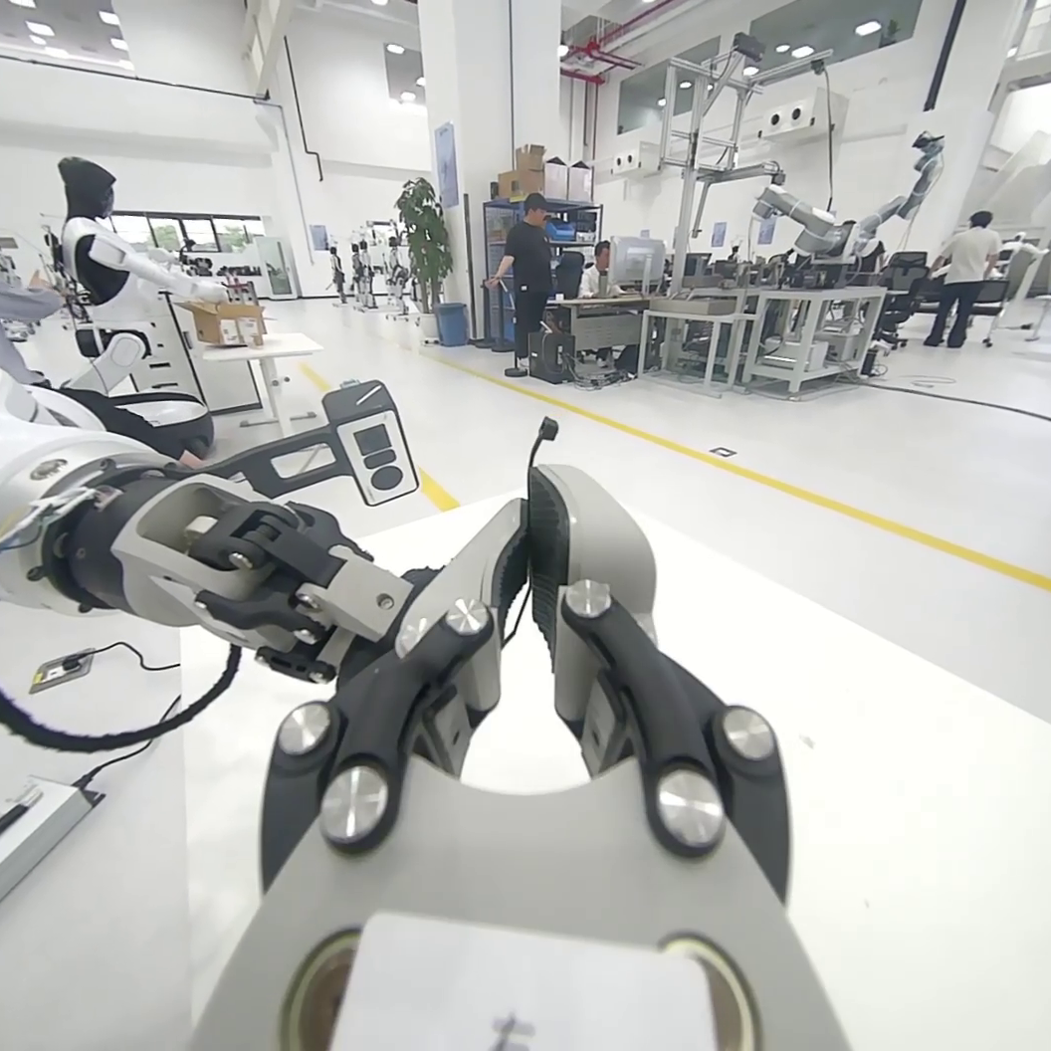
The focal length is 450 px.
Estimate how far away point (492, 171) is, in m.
4.00
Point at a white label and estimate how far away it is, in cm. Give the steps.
Pixel: (426, 983)
Edge pixels: (349, 982), (706, 982)
Span in the image = 706 − 349 = 357 px
Real span ≈ 3.5 cm
Distance from the camera = focal length × real span / span in the image = 450 × 3.5 / 357 = 4.4 cm
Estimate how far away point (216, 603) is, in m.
0.15
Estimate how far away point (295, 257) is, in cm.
563.5
